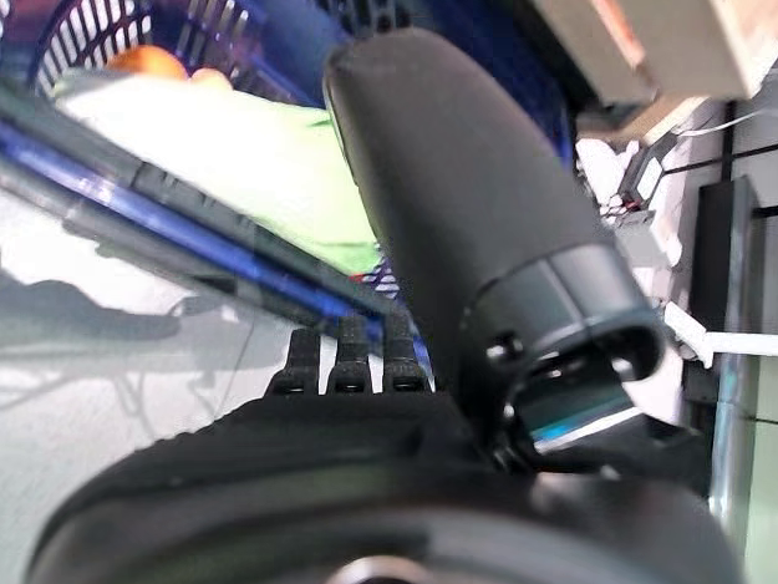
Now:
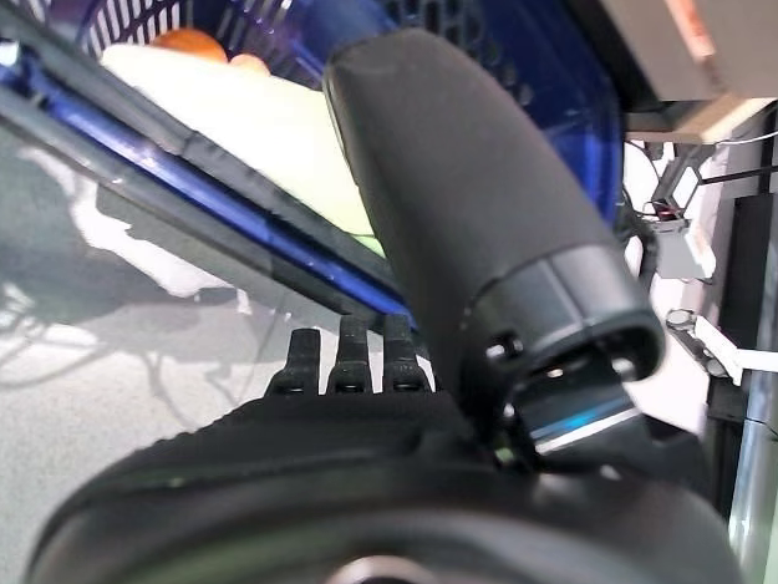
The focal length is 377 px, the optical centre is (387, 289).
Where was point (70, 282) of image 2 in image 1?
[37, 305]
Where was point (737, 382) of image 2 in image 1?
[708, 365]
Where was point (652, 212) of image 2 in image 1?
[619, 204]
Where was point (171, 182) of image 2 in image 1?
[122, 211]
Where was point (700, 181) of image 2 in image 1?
[663, 171]
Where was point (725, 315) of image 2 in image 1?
[694, 300]
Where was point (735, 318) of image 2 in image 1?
[704, 302]
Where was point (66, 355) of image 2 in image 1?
[37, 378]
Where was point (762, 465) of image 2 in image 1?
[737, 442]
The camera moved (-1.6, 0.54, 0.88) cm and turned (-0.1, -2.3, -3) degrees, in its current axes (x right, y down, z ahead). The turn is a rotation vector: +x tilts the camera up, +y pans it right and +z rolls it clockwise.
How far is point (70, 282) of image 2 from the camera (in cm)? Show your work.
In image 1: (37, 305)
Lens distortion: small
Corrected for the turn = (37, 305) rotated by (0.1, 2.3, 3) degrees = (64, 286)
Parallax in x = 64 − 70 = -6 px, too small to triangulate
Estimated depth ≈ 42.1 cm
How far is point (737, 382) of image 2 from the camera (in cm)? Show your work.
In image 1: (708, 365)
Lens distortion: small
Corrected for the turn = (708, 365) rotated by (0.1, 2.3, 3) degrees = (730, 385)
Parallax in x = 730 − 737 = -7 px, too small to triangulate
Estimated depth ≈ 111.7 cm
